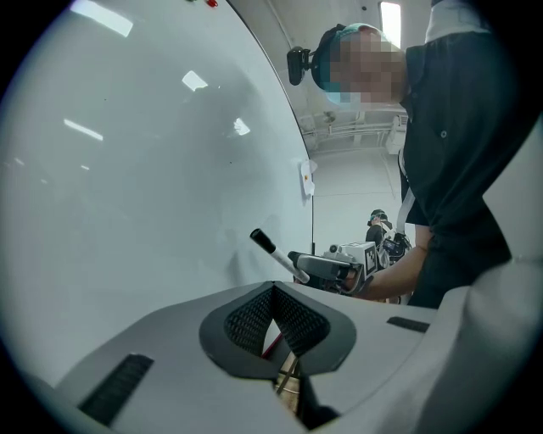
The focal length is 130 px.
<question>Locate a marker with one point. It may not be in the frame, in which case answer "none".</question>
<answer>column 274, row 252</answer>
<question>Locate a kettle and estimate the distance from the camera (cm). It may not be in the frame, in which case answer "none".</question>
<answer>none</answer>
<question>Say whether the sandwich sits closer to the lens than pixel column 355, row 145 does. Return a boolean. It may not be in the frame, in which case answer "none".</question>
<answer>none</answer>
